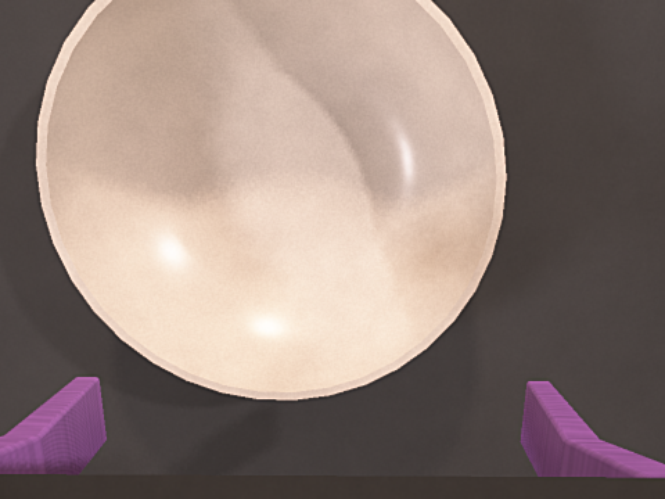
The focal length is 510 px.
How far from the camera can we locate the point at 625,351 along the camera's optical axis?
0.208 metres

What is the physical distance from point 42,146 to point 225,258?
0.236 ft

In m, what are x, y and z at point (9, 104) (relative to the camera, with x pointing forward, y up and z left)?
(0.199, 0.055, 0.122)

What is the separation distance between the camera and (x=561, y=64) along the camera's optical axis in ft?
0.597

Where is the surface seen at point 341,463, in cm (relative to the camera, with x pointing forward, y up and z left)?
(23.0, -9.7, -0.4)

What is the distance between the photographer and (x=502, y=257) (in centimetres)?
20.1

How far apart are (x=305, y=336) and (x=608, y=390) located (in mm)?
135

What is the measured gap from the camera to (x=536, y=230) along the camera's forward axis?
0.198 metres

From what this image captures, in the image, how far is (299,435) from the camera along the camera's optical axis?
0.228 metres

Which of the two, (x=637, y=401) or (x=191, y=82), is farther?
(x=637, y=401)

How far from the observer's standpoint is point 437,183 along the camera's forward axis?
0.181 m

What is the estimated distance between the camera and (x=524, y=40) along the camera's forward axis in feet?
0.594

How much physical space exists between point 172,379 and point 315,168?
0.111m

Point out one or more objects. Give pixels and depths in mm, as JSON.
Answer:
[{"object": "bowl", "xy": [272, 185], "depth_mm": 196}]

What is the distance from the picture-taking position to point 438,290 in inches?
6.93

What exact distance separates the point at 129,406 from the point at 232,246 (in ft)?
0.295
